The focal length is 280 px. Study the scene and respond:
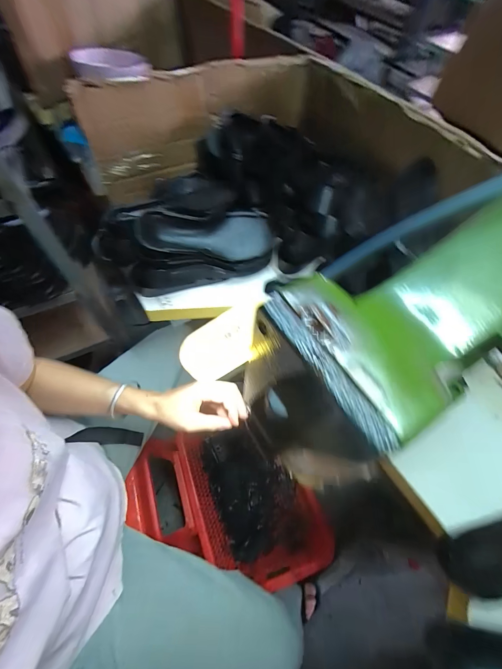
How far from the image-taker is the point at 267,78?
1.832ft

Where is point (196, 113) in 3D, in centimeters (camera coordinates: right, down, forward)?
(-10.9, -44.7, 55.6)

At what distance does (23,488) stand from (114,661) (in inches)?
12.50

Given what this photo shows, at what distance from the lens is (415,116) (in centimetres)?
49.8

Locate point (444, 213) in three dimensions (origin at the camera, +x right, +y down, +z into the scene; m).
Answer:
(0.115, -0.072, 0.163)

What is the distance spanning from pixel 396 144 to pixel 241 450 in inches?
37.42

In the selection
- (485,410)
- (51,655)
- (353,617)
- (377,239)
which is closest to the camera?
(377,239)

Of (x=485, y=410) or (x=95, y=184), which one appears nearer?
(x=485, y=410)

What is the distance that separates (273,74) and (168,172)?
284mm

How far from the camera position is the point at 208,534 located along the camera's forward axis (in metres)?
0.825

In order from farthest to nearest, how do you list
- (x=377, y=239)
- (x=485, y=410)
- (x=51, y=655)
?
(x=485, y=410) > (x=51, y=655) > (x=377, y=239)

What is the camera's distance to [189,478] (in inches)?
33.69

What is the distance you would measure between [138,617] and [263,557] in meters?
0.577

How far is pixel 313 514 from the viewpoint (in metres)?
0.884

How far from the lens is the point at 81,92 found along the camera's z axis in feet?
1.500

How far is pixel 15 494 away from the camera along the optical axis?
0.244 meters

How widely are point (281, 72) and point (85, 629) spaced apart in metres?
0.962

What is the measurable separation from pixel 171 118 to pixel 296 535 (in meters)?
1.163

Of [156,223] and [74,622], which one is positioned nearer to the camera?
[74,622]

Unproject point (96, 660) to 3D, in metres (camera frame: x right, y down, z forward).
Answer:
(-0.202, 0.429, 0.362)

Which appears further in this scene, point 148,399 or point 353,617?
point 353,617

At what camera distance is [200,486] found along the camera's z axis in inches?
35.02

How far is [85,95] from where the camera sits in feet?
1.508
